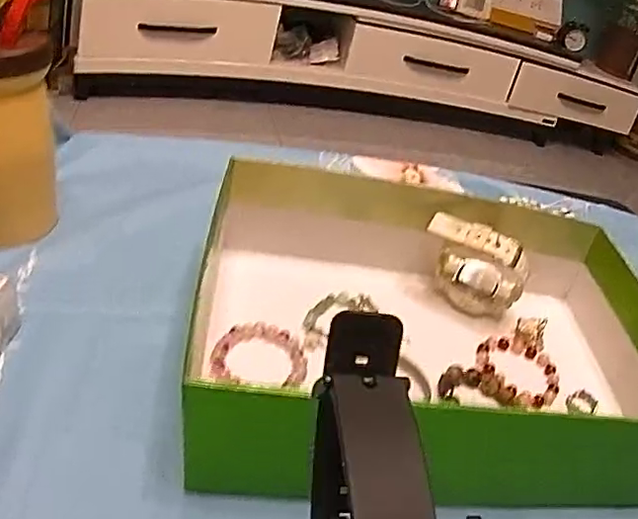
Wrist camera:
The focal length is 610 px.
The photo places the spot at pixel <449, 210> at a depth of 0.409 metres.
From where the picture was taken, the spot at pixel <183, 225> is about 0.442 metres away.
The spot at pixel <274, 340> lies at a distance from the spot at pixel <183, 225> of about 0.138 metres.
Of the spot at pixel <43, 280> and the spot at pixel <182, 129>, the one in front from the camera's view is the spot at pixel <43, 280>.
